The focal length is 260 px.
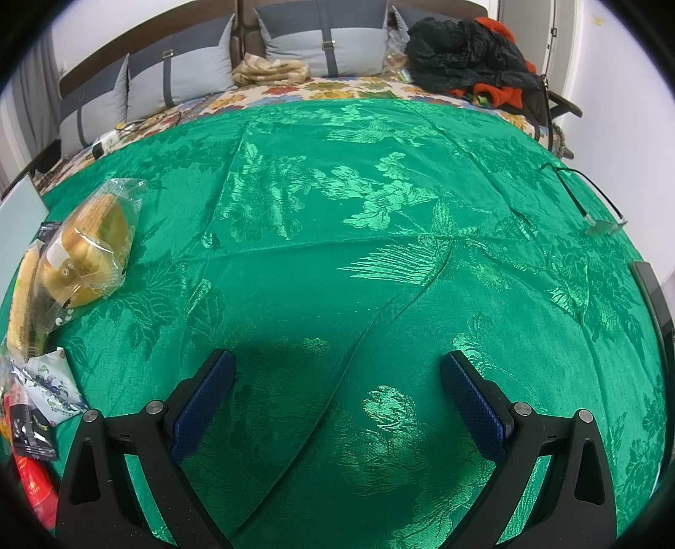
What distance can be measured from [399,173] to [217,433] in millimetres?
219

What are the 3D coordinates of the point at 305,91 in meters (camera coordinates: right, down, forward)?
(-0.089, -0.585, 0.655)

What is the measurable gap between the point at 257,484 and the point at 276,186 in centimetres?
19.4

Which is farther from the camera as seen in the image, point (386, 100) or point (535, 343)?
point (386, 100)

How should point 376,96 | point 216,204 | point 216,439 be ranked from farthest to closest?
point 376,96
point 216,204
point 216,439

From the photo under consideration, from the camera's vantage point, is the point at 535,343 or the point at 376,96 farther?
the point at 376,96

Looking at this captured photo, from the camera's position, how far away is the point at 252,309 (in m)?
0.128

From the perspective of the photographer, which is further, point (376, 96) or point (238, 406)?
point (376, 96)

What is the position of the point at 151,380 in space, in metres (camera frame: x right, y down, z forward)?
(-0.094, 0.051, 0.103)

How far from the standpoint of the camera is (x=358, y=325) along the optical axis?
0.122 m

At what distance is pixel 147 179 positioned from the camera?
228 millimetres

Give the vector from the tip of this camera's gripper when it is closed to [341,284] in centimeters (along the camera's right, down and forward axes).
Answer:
(0.3, -3.5, 0.7)

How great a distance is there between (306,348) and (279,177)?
14.8 cm

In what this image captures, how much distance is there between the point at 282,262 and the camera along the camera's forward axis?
0.477ft

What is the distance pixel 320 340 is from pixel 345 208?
0.313ft

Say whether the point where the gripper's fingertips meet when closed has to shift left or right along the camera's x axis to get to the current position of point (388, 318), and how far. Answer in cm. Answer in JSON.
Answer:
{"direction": "right", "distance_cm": 2.5}

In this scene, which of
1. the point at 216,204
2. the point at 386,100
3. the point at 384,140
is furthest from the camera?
the point at 386,100

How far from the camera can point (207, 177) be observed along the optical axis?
0.211m

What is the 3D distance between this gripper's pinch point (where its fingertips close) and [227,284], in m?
0.070

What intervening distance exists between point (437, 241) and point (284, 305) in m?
0.100

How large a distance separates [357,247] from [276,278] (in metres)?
0.050

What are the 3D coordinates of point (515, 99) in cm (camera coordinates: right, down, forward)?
(68.9, -68.7, 62.3)

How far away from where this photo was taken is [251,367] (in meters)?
0.110

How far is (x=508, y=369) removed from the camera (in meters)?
0.104

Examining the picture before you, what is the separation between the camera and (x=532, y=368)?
10.2cm

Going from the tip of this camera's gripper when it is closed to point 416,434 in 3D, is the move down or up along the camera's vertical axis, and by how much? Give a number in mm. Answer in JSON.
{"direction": "down", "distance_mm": 27}

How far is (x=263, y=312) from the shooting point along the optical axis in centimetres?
12.7
